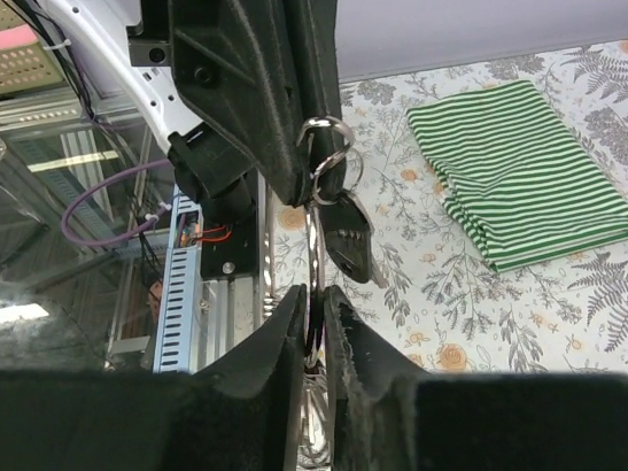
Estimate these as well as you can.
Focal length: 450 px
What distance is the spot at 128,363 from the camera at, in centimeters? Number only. 49.3
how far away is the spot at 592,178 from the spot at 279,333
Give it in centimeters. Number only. 56.4
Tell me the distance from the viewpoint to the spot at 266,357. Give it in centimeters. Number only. 8.5
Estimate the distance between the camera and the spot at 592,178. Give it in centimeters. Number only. 53.6
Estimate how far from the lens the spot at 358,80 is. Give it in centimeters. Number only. 71.5
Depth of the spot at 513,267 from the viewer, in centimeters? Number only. 49.1
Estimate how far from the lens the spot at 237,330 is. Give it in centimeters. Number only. 49.7
